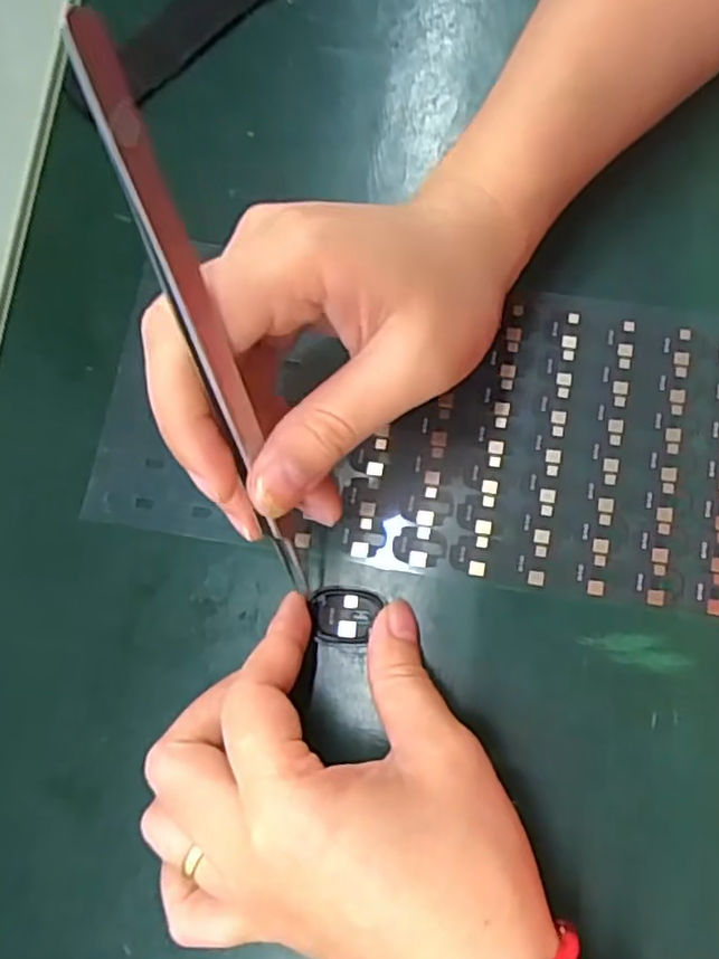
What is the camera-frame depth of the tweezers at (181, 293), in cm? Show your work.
Edge pixels: (71, 7), (304, 594)
True size across the line of sight ≈ 15.7 cm
Size in the image = √((304 − 71)² + (594 − 7)²) = 632 px
Focal length ≈ 740 px
Depth = focal length × true size ÷ size in the image = 740 × 15.7 ÷ 632 = 18.4 cm
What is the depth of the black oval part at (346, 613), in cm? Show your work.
Edge pixels: (309, 606), (383, 606)
True size across the line of sight ≈ 2.6 cm
Size in the image = 383 − 309 = 74 px
Depth = focal length × true size ÷ size in the image = 740 × 2.6 ÷ 74 = 26.0 cm
